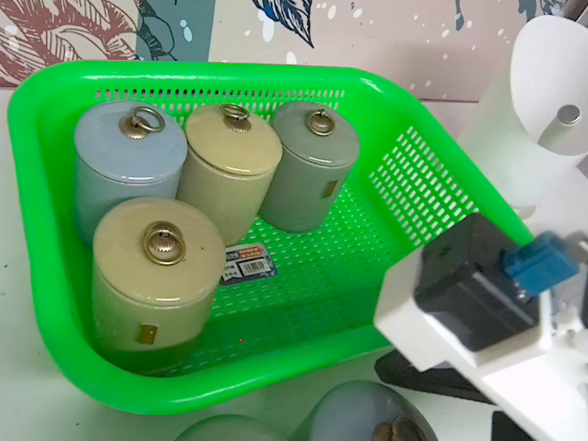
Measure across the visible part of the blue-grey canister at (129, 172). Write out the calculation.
Real size ≈ 7.1 cm
Endpoints: (75, 173), (180, 172)
Apparent size = √((180 - 75)² + (173 - 172)²) = 105 px
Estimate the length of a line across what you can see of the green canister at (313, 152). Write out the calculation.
Real size ≈ 10.6 cm
Endpoints: (302, 230), (321, 105)
Apparent size = √((321 - 302)² + (230 - 105)²) = 126 px
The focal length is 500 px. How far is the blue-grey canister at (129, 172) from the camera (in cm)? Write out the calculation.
Distance from the camera = focal length · real size / apparent size = 500 · 7.1 / 105 = 33.8 cm
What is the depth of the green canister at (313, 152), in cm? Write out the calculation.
Distance from the camera = focal length · real size / apparent size = 500 · 10.6 / 126 = 42.1 cm
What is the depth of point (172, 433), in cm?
32.6
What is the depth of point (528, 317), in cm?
15.6
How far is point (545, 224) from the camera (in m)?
0.602
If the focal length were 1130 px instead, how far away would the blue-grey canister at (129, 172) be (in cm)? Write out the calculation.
Distance from the camera = focal length · real size / apparent size = 1130 · 7.1 / 105 = 76.4 cm
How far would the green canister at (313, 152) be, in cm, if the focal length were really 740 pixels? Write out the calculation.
Distance from the camera = focal length · real size / apparent size = 740 · 10.6 / 126 = 62.3 cm
